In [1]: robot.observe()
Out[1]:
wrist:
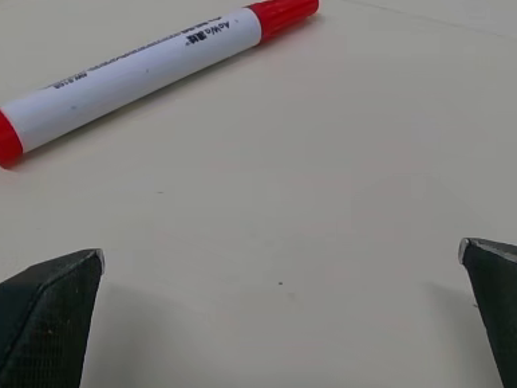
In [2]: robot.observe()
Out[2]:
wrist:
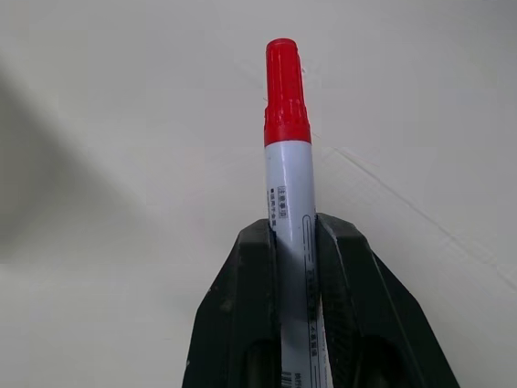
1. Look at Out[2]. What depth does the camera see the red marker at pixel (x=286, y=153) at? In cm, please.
around 9.4 centimeters
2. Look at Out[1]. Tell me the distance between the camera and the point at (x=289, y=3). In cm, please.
around 19.0 centimeters
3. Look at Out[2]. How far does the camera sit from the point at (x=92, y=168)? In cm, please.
around 18.1 centimeters
